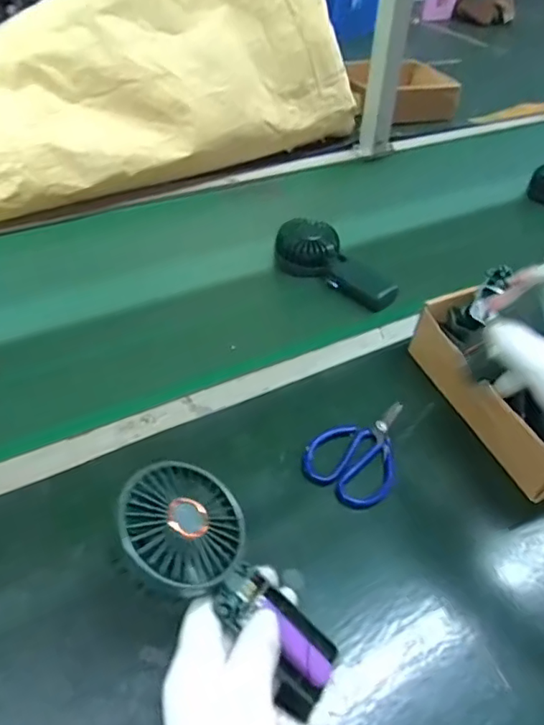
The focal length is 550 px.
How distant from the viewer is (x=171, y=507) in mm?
360

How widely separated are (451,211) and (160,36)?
2.008ft

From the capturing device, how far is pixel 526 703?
389mm

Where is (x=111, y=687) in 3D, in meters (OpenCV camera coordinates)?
(-0.110, 0.223, 0.379)

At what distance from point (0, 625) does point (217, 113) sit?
0.751m

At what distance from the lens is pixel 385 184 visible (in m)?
1.145

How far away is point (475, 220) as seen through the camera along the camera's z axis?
1.061 meters

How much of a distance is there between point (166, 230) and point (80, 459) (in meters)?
0.522

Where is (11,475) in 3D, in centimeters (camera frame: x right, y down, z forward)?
(-23.1, 10.1, 49.1)

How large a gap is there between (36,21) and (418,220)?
762 mm

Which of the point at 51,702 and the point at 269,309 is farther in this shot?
the point at 269,309

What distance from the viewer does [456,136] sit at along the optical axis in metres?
0.990

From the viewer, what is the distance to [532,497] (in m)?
0.495

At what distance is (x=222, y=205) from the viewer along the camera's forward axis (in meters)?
0.916

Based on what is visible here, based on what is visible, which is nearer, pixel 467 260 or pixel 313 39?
pixel 313 39

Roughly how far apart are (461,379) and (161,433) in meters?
0.288

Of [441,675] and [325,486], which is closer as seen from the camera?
[441,675]

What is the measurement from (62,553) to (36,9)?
2.575 ft

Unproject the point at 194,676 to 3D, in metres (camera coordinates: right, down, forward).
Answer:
(-0.046, 0.185, 0.325)

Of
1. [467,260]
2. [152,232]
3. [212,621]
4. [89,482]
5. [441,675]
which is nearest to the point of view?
[212,621]

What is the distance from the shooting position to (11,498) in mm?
460

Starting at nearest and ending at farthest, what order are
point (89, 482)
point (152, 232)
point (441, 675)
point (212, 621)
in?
1. point (212, 621)
2. point (441, 675)
3. point (89, 482)
4. point (152, 232)

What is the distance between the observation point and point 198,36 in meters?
0.845
